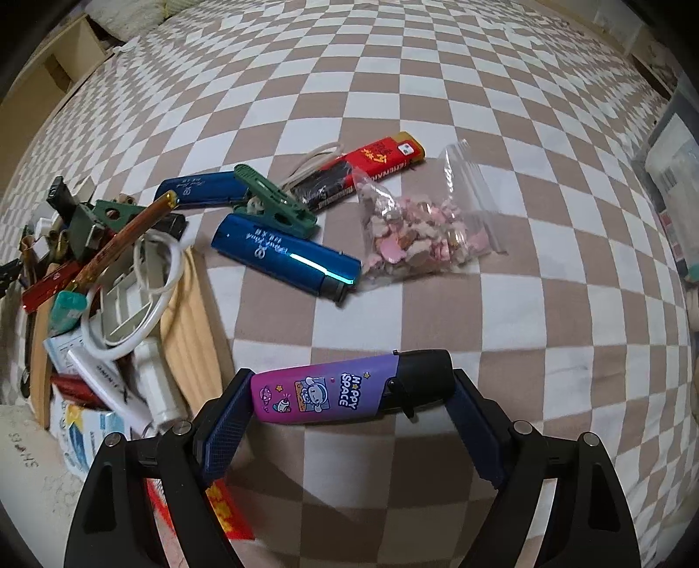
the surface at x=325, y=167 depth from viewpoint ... 151 mm
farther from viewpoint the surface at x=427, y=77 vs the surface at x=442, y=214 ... The surface at x=427, y=77
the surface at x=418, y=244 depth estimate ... 139 mm
